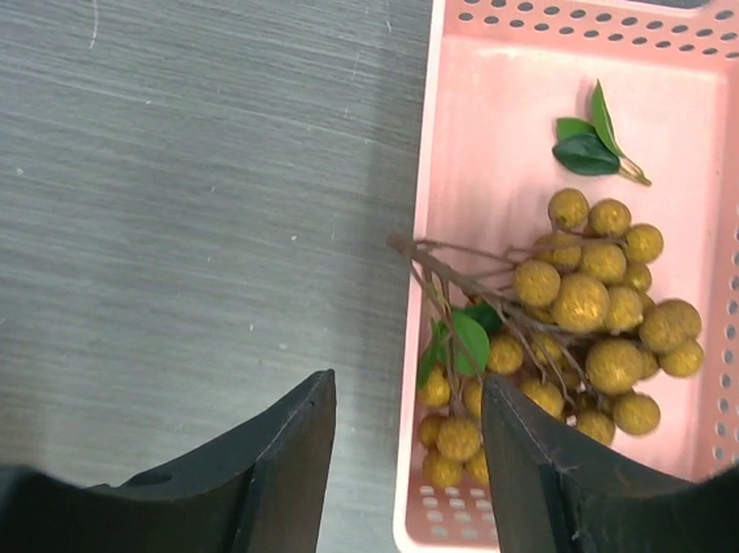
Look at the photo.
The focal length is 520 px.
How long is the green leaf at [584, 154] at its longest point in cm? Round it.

approximately 4 cm

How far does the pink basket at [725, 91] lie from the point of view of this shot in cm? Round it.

approximately 32 cm

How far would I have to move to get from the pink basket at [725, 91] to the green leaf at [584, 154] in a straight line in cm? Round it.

approximately 11 cm

